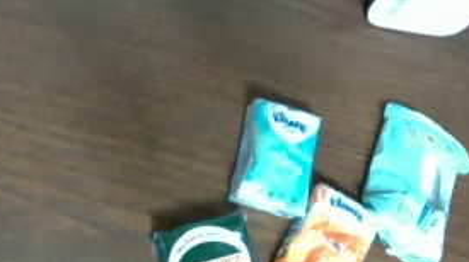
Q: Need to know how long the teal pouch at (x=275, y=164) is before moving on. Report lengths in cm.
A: 7.4
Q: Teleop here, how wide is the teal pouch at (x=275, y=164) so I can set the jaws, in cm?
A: 5.2
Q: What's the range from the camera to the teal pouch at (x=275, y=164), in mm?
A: 376
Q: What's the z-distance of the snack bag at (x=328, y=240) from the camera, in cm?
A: 37.9
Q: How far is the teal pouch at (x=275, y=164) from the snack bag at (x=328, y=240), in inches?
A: 2.5
